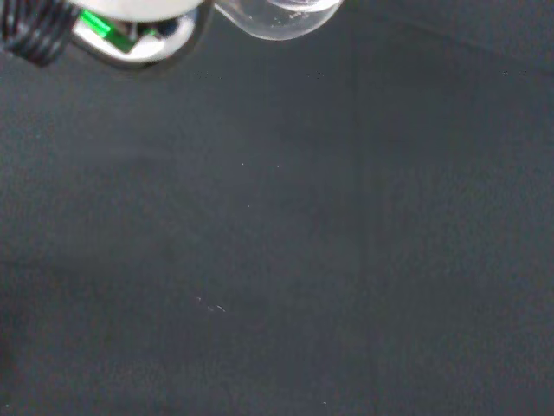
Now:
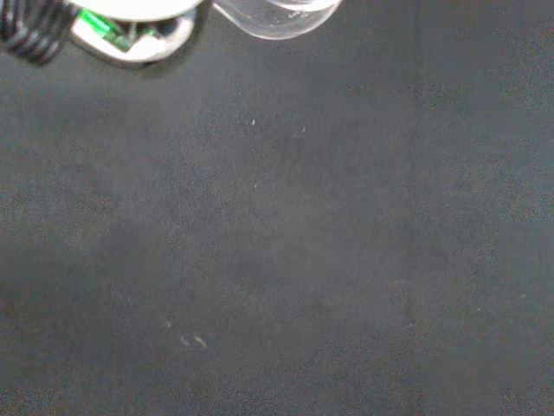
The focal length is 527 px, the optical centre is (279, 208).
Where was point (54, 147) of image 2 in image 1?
[107, 188]
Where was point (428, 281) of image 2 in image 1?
[375, 263]
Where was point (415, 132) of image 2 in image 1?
[360, 161]
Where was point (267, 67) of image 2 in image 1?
[248, 124]
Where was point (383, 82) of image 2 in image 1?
[334, 128]
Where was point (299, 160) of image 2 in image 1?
[276, 186]
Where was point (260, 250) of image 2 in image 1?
[253, 247]
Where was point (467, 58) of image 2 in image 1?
[396, 106]
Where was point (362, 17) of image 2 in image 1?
[315, 84]
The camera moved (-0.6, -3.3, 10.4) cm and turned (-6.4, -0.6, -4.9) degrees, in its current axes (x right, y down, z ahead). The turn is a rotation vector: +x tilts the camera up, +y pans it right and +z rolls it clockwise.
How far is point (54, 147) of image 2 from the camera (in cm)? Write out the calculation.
Same point in image 1: (107, 188)
Lens distortion: small
Without the rotation = (107, 188) rotated by (6.4, 0.6, 4.9) degrees = (116, 114)
Disparity in x = 116 - 54 = 62 px
Pixels from centre = 116 - 279 = -163 px
Depth = (focal length * move right - pixels from centre * move ahead) / disparity = (527 * (-0.6) - (-163) * 10.4) / 62 = (-316.2 - (-1695.2)) / 62 = 1379 / 62 = 22.2 cm
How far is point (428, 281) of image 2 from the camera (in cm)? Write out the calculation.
Same point in image 1: (375, 263)
Lens distortion: small
Without the rotation = (375, 263) rotated by (6.4, 0.6, 4.9) degrees = (378, 212)
Disparity in y = 212 - 281 = -69 px
Pixels from centre = 212 - 208 = 4 px
Depth = (focal length * move down - pixels from centre * move ahead) / disparity = (527 * (-3.3) - 4 * 10.4) / (-69) = (-1739.1 - 41.6) / (-69) = -1780.7 / (-69) = 25.8 cm
